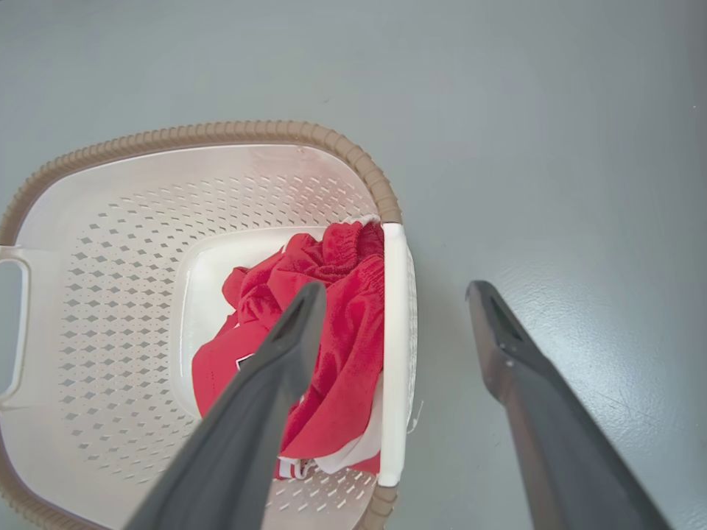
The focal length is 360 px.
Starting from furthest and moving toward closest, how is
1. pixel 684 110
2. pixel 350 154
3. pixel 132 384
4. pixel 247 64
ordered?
pixel 247 64 > pixel 132 384 > pixel 684 110 > pixel 350 154

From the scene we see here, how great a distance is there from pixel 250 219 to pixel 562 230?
261mm

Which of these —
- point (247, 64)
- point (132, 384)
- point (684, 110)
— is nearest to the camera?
point (684, 110)

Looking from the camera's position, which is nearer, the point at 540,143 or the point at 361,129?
the point at 540,143

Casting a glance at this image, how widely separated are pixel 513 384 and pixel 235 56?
43.9 centimetres

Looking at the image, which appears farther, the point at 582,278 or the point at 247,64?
the point at 247,64

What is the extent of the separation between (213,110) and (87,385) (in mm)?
286

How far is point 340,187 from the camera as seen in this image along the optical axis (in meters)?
0.23

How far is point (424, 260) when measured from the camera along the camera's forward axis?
0.30 meters

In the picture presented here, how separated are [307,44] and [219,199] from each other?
0.654 feet

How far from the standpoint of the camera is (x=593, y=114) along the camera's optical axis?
27.9cm

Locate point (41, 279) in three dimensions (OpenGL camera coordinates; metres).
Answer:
(-0.229, -0.011, -0.275)

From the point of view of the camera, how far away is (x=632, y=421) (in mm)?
242

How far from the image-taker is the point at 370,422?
191 mm

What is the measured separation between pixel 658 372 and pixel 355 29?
399 mm

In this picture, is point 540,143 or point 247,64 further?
point 247,64

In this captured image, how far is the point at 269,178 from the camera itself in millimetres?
252

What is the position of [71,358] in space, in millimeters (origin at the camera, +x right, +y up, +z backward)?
(-222, -73, -294)

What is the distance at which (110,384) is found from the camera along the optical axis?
31.8 centimetres

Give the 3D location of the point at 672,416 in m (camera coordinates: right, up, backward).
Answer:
(0.227, -0.108, -0.235)

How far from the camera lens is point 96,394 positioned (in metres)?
0.31

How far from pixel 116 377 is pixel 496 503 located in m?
0.33

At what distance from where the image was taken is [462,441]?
0.905 feet
